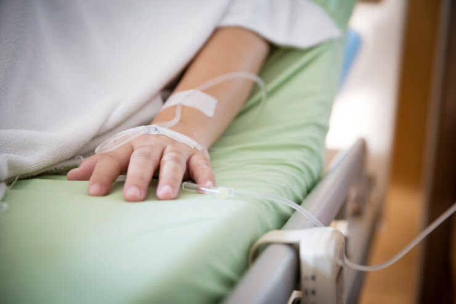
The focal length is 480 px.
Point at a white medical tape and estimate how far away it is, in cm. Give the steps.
Position in the image: (142, 131)
Opposite edges: (95, 149), (199, 144)
Apparent size = sqrt((199 - 95)^2 + (149 - 144)^2) = 104 px
Physical size ≈ 6.8 cm
Depth = focal length * physical size / apparent size = 480 * 6.8 / 104 = 31.4 cm
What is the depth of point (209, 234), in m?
0.252
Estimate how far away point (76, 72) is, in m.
0.341
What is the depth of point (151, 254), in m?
0.236
